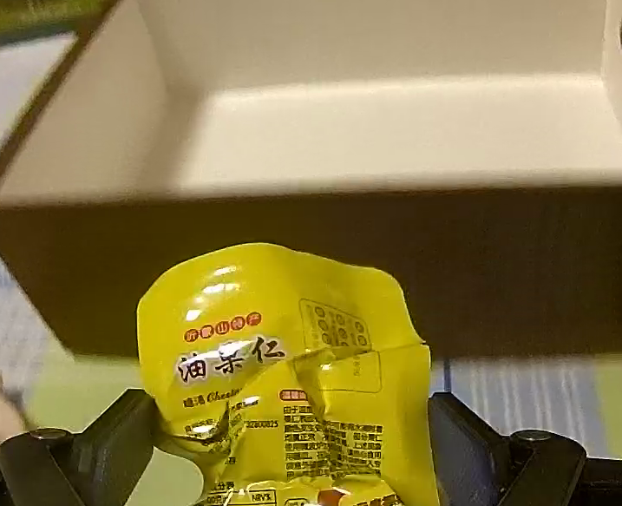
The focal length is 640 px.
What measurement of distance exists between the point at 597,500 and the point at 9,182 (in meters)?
0.292

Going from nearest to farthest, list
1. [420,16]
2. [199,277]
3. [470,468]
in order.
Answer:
[470,468] < [199,277] < [420,16]

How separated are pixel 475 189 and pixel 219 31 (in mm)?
296

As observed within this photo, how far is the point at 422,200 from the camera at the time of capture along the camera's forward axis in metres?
0.230

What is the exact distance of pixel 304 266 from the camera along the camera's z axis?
156mm

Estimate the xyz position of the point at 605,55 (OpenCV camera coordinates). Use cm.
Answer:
(21.4, -14.2, 42.4)

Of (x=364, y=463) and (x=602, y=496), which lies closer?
(x=602, y=496)

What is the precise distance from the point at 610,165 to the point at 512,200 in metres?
0.204

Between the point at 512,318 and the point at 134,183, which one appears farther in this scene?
the point at 134,183

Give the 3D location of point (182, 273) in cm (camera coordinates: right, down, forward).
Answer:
(-3.1, 0.5, 15.6)

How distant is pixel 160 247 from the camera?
26.4cm

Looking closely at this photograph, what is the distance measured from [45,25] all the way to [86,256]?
1.511 feet

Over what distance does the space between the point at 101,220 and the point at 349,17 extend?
26.0 centimetres

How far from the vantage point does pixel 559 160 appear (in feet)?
1.301

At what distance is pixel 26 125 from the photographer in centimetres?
30.9

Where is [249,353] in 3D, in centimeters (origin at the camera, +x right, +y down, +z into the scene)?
(-1.3, 2.2, 14.0)

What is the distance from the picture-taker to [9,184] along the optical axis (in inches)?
11.54

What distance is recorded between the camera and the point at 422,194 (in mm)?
228

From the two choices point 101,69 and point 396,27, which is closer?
point 101,69

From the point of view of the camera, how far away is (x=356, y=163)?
420 mm

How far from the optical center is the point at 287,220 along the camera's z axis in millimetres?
244

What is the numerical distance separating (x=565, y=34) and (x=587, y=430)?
0.287m

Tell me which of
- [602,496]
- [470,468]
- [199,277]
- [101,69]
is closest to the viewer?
[602,496]
